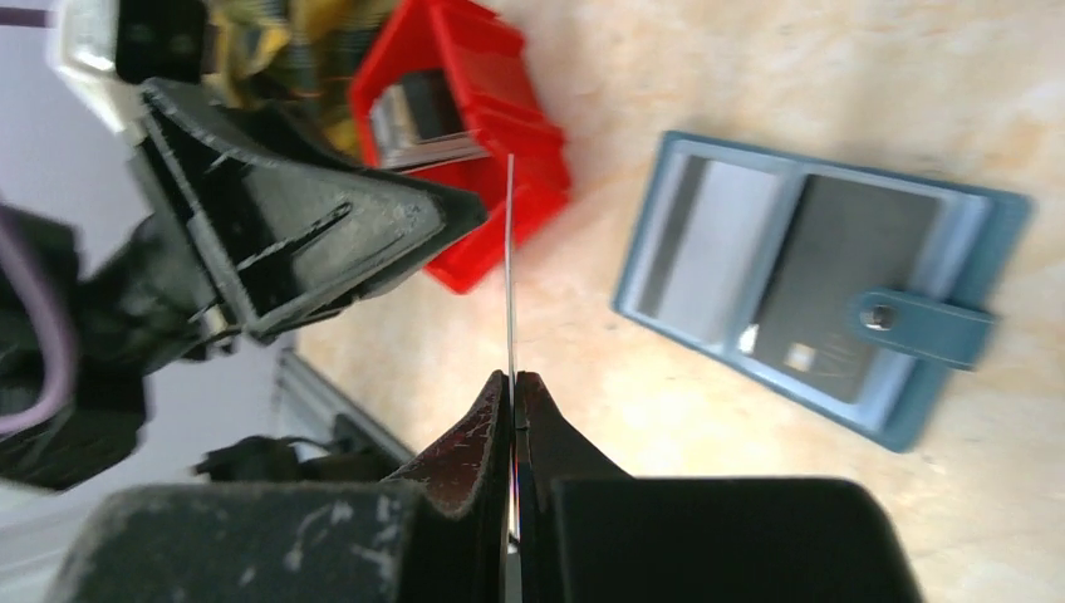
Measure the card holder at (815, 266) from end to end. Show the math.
Physical span ~ 15.9 cm
Endpoints: (638, 225), (989, 332)
Apparent span = sqrt((989 - 638)**2 + (332 - 225)**2) = 367 px
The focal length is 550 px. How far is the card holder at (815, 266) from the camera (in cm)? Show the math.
Distance = focal length * physical span / apparent span = 550 * 15.9 / 367 = 23.8 cm
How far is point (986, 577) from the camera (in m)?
0.20
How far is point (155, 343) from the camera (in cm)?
25.2
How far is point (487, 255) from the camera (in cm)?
36.3
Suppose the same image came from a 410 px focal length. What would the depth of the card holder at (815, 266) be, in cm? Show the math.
Distance = focal length * physical span / apparent span = 410 * 15.9 / 367 = 17.8 cm
